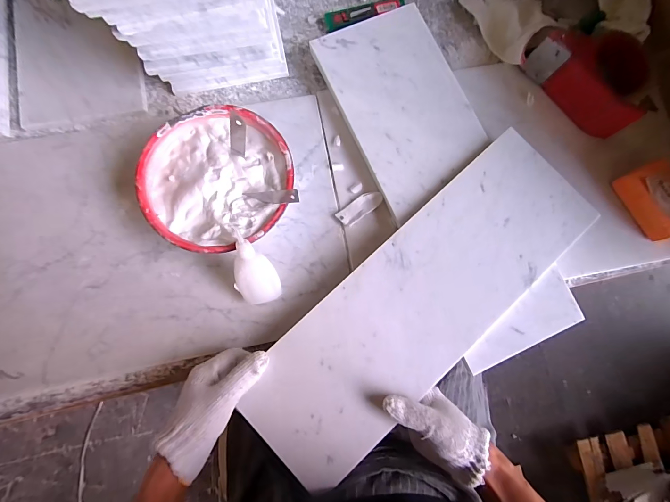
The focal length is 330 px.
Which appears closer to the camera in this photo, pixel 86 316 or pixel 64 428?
pixel 86 316

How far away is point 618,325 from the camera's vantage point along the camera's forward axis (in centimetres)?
113.2

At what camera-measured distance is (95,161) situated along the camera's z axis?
431 millimetres

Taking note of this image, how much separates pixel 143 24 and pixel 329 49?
0.205m

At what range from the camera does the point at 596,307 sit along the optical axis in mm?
1161

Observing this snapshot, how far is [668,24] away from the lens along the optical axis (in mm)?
409

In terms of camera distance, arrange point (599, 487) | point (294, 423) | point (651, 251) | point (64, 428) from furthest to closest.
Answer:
point (64, 428) → point (599, 487) → point (651, 251) → point (294, 423)

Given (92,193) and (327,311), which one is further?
(92,193)

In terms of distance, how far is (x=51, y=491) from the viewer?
113.1 cm

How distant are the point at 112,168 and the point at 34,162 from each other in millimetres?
101

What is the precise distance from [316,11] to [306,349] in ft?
1.529

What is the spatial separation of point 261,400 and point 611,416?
4.182 ft

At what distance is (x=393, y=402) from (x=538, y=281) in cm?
21.8

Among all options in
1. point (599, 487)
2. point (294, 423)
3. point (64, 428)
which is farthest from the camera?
point (64, 428)

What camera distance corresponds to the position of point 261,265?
364 mm

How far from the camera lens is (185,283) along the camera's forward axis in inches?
16.07

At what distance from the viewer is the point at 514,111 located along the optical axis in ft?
1.434

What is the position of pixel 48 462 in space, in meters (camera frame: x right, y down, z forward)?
(-0.965, 0.719, 1.172)

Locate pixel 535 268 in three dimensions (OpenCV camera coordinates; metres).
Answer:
(0.236, 0.021, 0.369)

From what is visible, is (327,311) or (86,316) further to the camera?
(86,316)

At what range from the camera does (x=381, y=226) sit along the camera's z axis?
0.410 metres

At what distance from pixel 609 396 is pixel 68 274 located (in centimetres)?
148.0

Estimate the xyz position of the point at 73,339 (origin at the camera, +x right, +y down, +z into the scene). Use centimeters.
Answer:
(-30.2, 10.3, 40.2)
